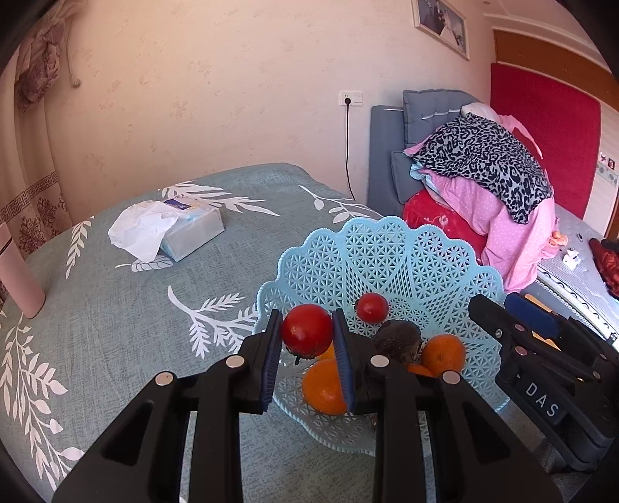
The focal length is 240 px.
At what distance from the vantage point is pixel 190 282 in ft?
0.834

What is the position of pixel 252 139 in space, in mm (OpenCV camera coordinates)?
(-251, -541, 996)

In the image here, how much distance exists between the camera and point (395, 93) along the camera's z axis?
4.123ft

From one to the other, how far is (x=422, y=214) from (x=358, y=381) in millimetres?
1352

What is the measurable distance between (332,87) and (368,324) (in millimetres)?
1285

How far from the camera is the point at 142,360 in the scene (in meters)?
0.173

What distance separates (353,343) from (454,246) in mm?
179

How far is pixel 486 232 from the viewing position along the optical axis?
3.007ft

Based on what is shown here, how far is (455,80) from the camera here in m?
1.479

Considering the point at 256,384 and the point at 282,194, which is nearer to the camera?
the point at 256,384

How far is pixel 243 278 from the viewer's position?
0.864ft

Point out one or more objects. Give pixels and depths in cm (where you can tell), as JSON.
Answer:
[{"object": "dark avocado", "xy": [399, 337], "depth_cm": 13.7}, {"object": "tissue box", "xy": [186, 228], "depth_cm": 27.8}, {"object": "light blue lattice basket", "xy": [406, 262], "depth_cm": 23.2}, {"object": "teal leaf-print tablecloth", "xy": [116, 317], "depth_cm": 20.6}, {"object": "pink bottle", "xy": [16, 270]}, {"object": "smaller red tomato", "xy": [372, 308], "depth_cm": 19.3}]

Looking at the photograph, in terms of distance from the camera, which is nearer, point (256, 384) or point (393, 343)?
point (256, 384)

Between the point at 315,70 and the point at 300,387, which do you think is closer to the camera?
the point at 300,387

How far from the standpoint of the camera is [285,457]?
4.77 inches

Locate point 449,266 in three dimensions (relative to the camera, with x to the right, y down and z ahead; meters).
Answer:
(0.144, 0.011, 0.209)

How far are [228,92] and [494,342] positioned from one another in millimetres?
1144

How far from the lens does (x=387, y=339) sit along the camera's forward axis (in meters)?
0.137
